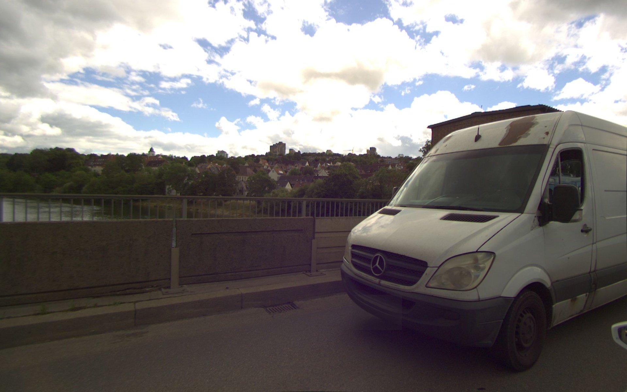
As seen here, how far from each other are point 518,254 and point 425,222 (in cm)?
103

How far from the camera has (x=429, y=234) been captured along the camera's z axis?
355cm

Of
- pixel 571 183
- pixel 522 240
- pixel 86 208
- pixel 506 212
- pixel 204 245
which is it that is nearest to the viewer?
pixel 522 240

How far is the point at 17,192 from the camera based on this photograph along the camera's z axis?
4555 mm

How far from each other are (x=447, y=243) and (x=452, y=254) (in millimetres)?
117

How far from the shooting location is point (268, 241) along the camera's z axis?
194 inches

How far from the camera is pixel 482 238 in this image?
3.15 meters

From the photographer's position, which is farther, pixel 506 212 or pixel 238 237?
pixel 238 237

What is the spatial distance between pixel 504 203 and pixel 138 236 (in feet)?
13.9

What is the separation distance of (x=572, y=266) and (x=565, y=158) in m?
1.11

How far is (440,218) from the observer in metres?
3.75

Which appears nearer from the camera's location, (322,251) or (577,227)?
(577,227)

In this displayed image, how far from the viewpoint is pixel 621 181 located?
13.8ft

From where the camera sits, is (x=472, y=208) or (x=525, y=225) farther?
(x=472, y=208)

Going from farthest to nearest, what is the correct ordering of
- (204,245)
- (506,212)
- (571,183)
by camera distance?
(204,245)
(571,183)
(506,212)

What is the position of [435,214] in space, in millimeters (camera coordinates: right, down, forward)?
(1455, 188, 3913)

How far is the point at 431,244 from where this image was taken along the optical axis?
346 centimetres

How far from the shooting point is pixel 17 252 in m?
3.42

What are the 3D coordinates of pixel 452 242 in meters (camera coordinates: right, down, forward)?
(1.39, 0.43, 3.27)

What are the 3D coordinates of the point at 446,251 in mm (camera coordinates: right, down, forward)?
(1408, 548, 3461)

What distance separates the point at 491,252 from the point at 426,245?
70 centimetres

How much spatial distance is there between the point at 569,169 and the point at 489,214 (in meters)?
0.99

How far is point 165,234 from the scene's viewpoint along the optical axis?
4152mm
